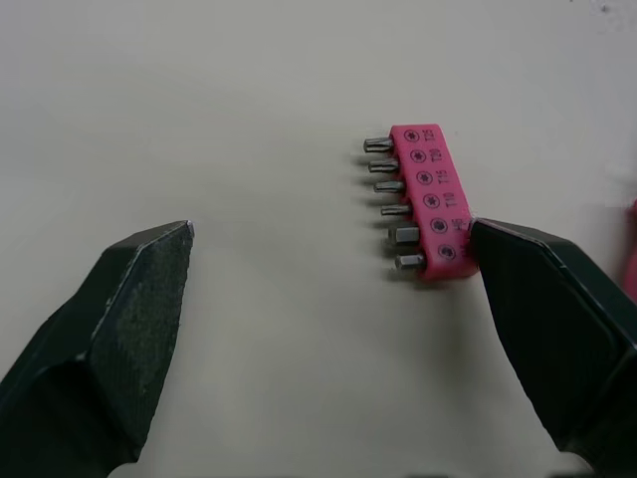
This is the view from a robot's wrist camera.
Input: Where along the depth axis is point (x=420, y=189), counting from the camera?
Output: 11.1cm
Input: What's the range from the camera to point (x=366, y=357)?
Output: 9.8cm
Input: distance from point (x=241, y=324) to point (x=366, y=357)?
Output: 3.3cm
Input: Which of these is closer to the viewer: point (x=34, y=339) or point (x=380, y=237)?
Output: point (x=34, y=339)
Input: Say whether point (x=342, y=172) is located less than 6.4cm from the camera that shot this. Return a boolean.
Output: false
